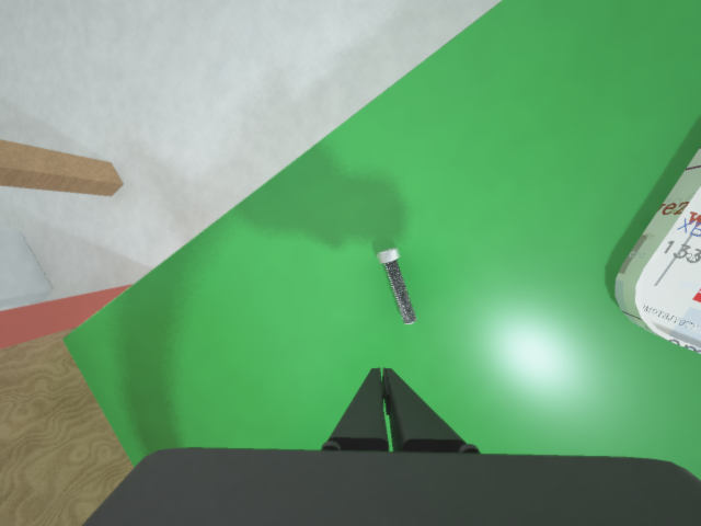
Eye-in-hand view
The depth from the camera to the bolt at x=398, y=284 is 20.4 cm.
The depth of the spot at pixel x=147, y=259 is 144.8 cm.
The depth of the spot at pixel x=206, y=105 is 121.1 cm.
